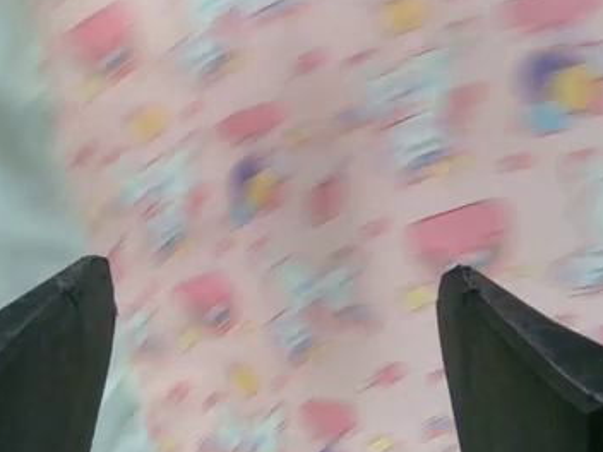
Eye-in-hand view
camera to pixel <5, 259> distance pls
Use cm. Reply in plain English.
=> Seen from the camera, pixel <5, 259> lies at a depth of 37.7 cm.
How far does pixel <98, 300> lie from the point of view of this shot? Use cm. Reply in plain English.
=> The distance between the lens and pixel <98, 300> is 14.3 cm.
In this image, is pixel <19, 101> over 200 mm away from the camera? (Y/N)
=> Y.
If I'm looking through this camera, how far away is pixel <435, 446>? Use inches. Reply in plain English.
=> The distance from the camera to pixel <435, 446> is 11.2 in.
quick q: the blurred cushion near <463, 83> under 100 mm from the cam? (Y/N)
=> N.
